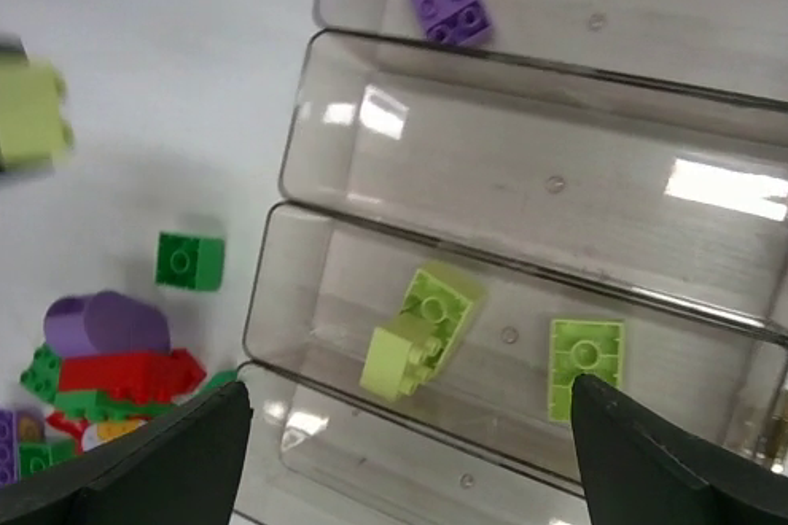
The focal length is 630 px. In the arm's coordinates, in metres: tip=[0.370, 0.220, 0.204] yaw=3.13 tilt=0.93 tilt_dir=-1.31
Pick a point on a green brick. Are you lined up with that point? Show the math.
Green brick: pixel (190, 261)
Spot straight below the gripper: (543, 350)
Error right in the picture ≈ -0.198 m
Error up in the picture ≈ 0.050 m
Picture right, in the arm's axes = (cos(yaw), sin(yaw)) = (cos(3.13), sin(3.13)) = (-1.000, 0.012)
Picture up, in the arm's axes = (-sin(yaw), cos(yaw)) = (-0.012, -1.000)
Move = error right × picture right + error up × picture up = -0.198 × (-1.000, 0.012) + 0.050 × (-0.012, -1.000) = (0.197, -0.052) m
New position = tip + move = (0.370, 0.220) + (0.197, -0.052) = (0.567, 0.168) m
Length of the move = √(0.197² + (-0.052)²) = 0.204 m
Lined up (within 0.02 m)? 0.204 ≥ 0.02, so no
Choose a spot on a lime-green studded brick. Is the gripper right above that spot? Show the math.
Lime-green studded brick: pixel (585, 346)
Spot straight below the gripper: (543, 350)
Error right in the picture ≈ 0.023 m
Error up in the picture ≈ 0.003 m
Picture right, in the arm's axes = (cos(yaw), sin(yaw)) = (cos(3.13), sin(3.13)) = (-1.000, 0.012)
Picture up, in the arm's axes = (-sin(yaw), cos(yaw)) = (-0.012, -1.000)
Move = error right × picture right + error up × picture up = 0.023 × (-1.000, 0.012) + 0.003 × (-0.012, -1.000) = (-0.023, -0.003) m
New position = tip + move = (0.370, 0.220) + (-0.023, -0.003) = (0.347, 0.217) m
Length of the move = √((-0.023)² + (-0.003)²) = 0.023 m
Lined up (within 0.02 m)? 0.023 ≥ 0.02, so no
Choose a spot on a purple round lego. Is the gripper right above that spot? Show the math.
Purple round lego: pixel (104, 322)
Spot straight below the gripper: (543, 350)
Error right in the picture ≈ -0.237 m
Error up in the picture ≈ 0.015 m
Picture right, in the arm's axes = (cos(yaw), sin(yaw)) = (cos(3.13), sin(3.13)) = (-1.000, 0.012)
Picture up, in the arm's axes = (-sin(yaw), cos(yaw)) = (-0.012, -1.000)
Move = error right × picture right + error up × picture up = -0.237 × (-1.000, 0.012) + 0.015 × (-0.012, -1.000) = (0.237, -0.018) m
New position = tip + move = (0.370, 0.220) + (0.237, -0.018) = (0.607, 0.202) m
Length of the move = √(0.237² + (-0.018)²) = 0.238 m
Lined up (within 0.02 m)? 0.238 ≥ 0.02, so no
